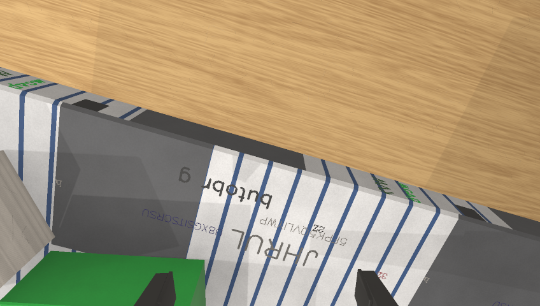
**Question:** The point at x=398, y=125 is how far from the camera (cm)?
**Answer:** Roughly 79.0 cm from the viewpoint.

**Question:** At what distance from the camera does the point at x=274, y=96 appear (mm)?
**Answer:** 773 mm, roughly.

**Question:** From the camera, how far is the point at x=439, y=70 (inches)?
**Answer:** It's 29.2 in away.

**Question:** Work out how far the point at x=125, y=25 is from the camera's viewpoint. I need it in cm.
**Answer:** Its depth is about 72.5 cm.

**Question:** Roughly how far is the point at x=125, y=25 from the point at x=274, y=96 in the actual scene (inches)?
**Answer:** Straight line: 14.3 in.

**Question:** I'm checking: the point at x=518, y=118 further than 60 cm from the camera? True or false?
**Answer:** True

